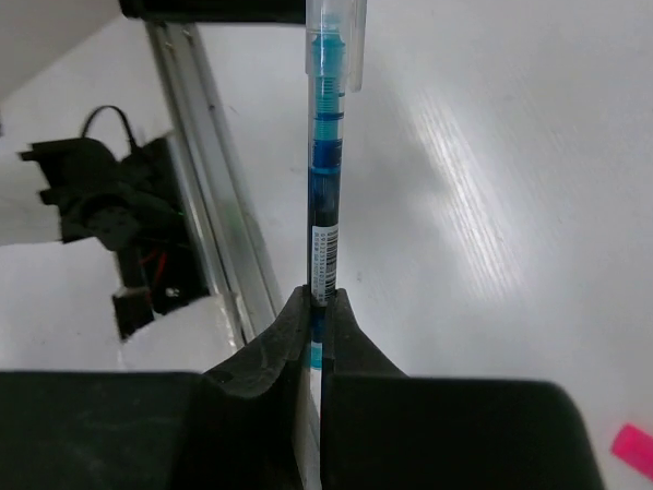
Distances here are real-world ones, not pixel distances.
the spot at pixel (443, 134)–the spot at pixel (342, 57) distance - 31.5 cm
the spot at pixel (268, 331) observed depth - 10.3 cm
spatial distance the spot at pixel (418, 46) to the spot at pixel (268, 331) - 39.4 cm
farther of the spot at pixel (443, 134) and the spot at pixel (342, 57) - the spot at pixel (443, 134)
